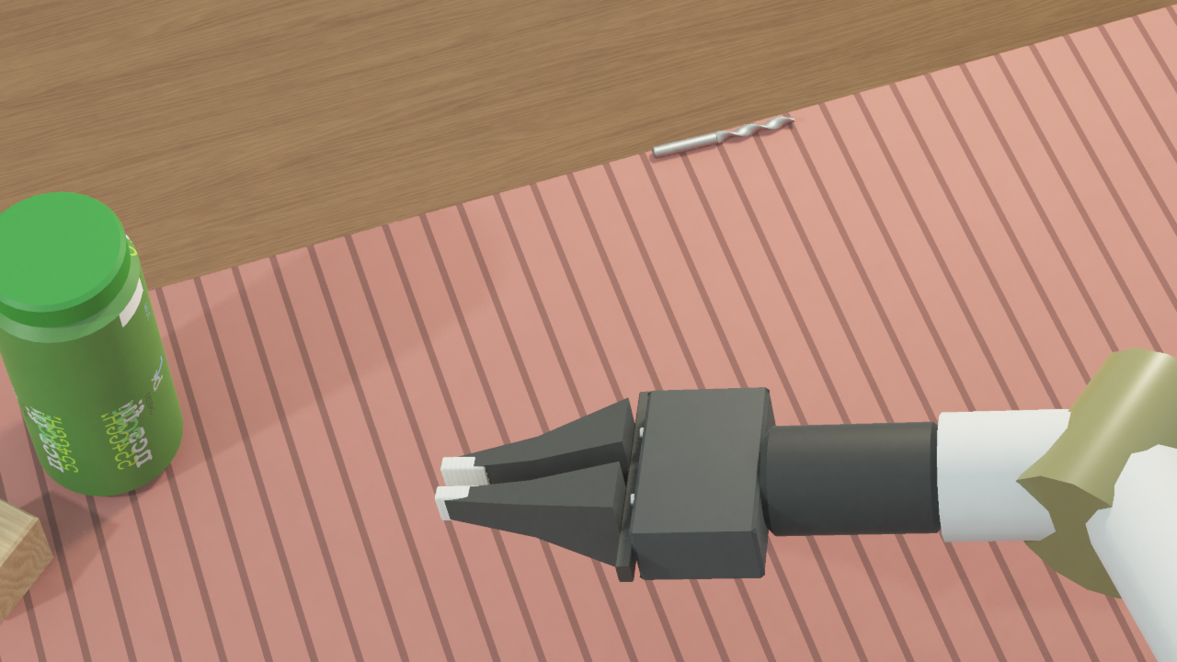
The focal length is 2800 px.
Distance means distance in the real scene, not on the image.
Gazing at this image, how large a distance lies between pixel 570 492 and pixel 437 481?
174 mm

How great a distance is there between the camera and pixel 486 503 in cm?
110.4

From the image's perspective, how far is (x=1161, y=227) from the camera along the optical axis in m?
1.321

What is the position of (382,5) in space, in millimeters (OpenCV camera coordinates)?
(-181, -286, 2455)

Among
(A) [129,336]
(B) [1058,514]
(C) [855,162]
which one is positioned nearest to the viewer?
(B) [1058,514]

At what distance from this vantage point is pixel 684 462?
1.092 m

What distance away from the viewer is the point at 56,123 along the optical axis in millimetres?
2389

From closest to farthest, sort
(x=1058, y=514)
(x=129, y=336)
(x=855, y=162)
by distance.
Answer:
1. (x=1058, y=514)
2. (x=129, y=336)
3. (x=855, y=162)

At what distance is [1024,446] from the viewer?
41.51 inches

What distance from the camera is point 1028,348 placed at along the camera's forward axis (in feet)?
4.212

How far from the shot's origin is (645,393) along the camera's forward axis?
1.134m

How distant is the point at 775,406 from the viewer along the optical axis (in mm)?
1270

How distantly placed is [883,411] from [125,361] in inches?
13.41

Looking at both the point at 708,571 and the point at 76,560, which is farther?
the point at 76,560

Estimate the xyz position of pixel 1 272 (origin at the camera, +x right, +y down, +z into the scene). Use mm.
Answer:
(-240, -24, 1145)

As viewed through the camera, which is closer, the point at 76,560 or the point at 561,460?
the point at 561,460

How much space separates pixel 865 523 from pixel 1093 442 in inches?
3.70

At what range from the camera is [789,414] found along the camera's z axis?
1.267m

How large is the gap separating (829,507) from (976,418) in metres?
0.065

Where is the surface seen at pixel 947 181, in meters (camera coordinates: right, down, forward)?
(0.172, -0.072, 1.340)

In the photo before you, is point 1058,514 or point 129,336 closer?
point 1058,514

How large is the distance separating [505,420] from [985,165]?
0.269m

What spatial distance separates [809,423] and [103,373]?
317mm
